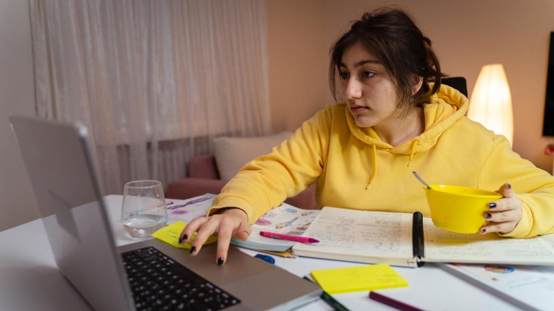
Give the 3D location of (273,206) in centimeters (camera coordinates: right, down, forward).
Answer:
(-1, 14, 114)

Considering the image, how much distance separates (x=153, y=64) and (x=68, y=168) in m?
2.09

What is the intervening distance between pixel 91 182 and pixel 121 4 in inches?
83.6

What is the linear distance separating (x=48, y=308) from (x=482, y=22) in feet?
10.8

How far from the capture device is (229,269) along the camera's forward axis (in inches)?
28.1

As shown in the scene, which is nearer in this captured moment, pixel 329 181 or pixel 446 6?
pixel 329 181

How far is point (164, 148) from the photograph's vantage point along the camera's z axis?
264cm

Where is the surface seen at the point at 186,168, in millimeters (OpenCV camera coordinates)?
(-591, 86, 2760)

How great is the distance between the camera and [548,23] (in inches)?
112

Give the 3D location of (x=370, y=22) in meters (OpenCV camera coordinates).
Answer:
(0.26, -0.38, 1.19)

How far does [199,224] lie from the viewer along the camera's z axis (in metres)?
0.85

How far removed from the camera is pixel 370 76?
1.17 m

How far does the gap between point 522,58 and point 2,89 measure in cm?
313

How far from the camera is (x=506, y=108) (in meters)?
2.70

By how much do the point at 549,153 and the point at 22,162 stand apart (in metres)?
3.18

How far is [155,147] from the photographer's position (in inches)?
98.7

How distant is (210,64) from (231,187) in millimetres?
1911

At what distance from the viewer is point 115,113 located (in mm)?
2305

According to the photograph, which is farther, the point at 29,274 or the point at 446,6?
the point at 446,6

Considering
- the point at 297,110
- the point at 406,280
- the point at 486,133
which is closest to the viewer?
the point at 406,280

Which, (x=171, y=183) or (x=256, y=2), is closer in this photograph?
(x=171, y=183)

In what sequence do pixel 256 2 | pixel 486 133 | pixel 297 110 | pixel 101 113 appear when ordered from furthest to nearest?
pixel 297 110, pixel 256 2, pixel 101 113, pixel 486 133

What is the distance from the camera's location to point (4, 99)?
6.02 ft
